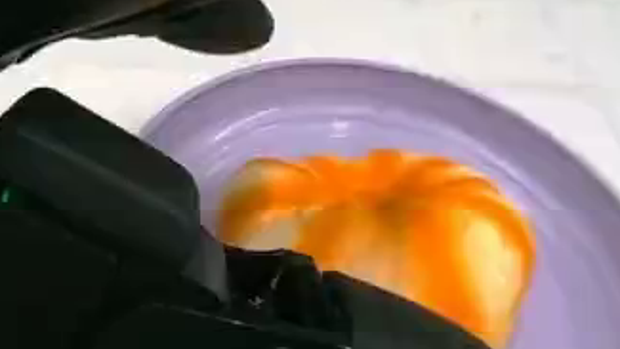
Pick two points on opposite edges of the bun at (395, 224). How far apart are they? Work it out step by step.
Actual size ≈ 9.7 cm
Edge pixels: (246, 164), (529, 278)
Size in the image = √((529 - 246)² + (278 - 164)²) = 305 px
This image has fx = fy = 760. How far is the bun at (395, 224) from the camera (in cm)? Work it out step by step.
Distance from the camera = focal length · actual size / size in the image = 760 · 9.7 / 305 = 24.2 cm
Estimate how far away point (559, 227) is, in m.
0.296
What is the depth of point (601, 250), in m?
0.286
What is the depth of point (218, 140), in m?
0.282
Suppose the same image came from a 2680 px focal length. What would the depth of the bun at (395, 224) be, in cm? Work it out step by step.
Distance from the camera = focal length · actual size / size in the image = 2680 · 9.7 / 305 = 85.2 cm
